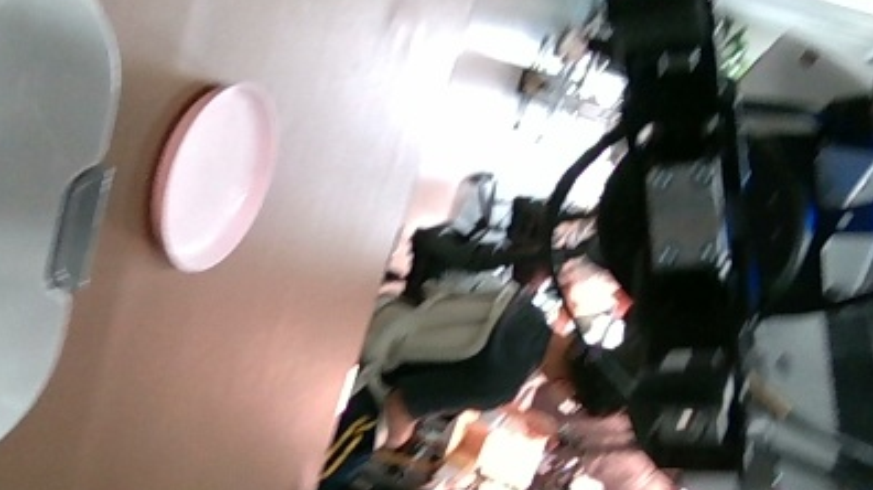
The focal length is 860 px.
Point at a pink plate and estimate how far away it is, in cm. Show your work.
Location: (212, 179)
Opposite edges: (178, 268), (247, 84)
Apparent size = sqrt((247 - 178)**2 + (268 - 84)**2) = 197 px
Actual size ~ 18.9 cm
Depth = focal length * actual size / apparent size = 860 * 18.9 / 197 = 82.5 cm
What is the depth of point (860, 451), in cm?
42.1
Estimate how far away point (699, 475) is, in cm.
31.9
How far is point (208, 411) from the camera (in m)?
1.040
